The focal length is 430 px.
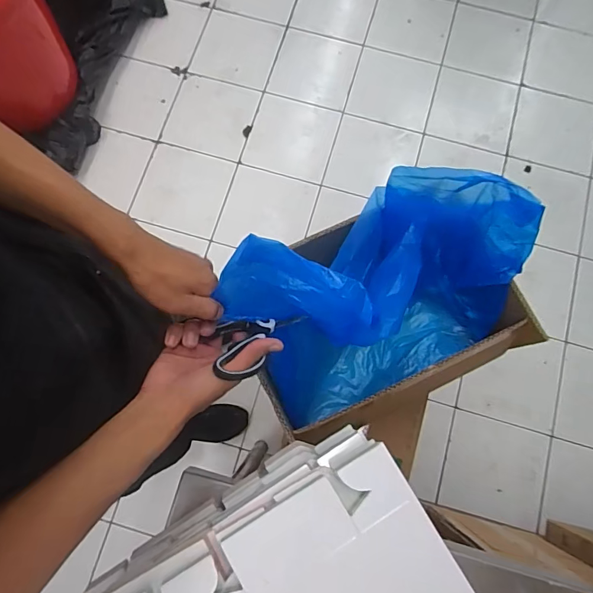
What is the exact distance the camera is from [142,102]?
1575 millimetres

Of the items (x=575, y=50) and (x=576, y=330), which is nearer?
(x=576, y=330)

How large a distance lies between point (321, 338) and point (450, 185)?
31.5 centimetres

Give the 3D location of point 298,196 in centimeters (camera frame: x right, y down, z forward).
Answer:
(0.7, -35.6, 153.4)

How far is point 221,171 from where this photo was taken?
5.050ft

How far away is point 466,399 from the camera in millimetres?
1350

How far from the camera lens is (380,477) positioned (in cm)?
38.6

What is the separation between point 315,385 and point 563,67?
167.8 cm

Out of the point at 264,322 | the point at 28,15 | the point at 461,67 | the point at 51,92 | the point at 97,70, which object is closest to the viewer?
the point at 264,322

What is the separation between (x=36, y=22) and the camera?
47.54 inches

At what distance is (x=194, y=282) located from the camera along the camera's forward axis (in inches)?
16.98

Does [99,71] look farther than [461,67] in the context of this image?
No

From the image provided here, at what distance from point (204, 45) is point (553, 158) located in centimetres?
148.2

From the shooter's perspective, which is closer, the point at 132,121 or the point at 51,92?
the point at 51,92

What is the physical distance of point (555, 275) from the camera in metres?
1.425

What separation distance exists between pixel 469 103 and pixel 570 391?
3.491 ft

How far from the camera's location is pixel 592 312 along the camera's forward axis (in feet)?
4.622

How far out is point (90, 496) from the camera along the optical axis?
1.130ft

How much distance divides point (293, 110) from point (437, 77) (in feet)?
1.821

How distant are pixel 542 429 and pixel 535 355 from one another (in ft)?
0.759

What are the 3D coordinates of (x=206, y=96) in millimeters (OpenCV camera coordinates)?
(-331, -734, 1575)

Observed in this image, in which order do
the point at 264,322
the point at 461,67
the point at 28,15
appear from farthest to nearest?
the point at 461,67
the point at 28,15
the point at 264,322

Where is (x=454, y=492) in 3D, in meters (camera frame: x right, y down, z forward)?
(0.482, 0.596, 1.308)
